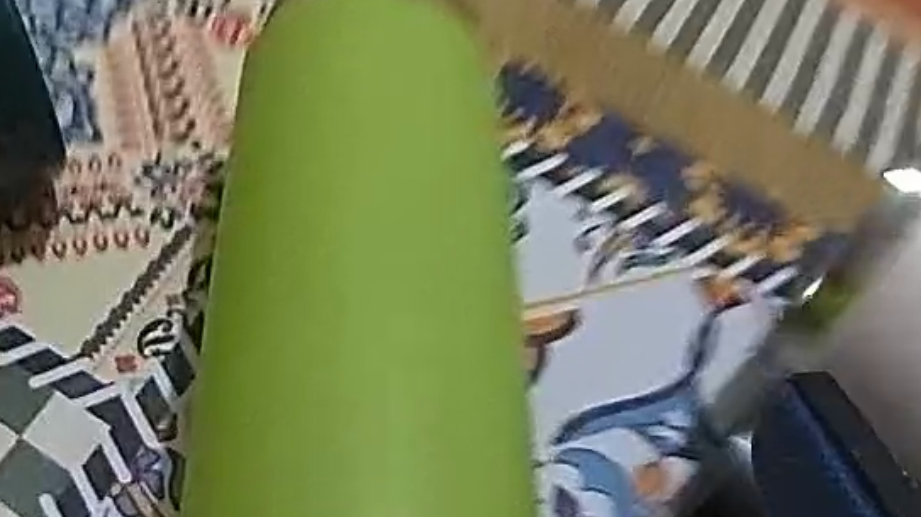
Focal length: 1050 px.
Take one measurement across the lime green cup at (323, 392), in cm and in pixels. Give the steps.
Real size ≈ 5.8 cm
Edge pixels: (194, 386), (530, 402)
Size in pixels = √((530 - 194)² + (402 - 386)²) = 336 px
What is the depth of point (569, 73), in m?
0.55
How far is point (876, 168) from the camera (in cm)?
53.8
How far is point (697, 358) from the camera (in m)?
0.24
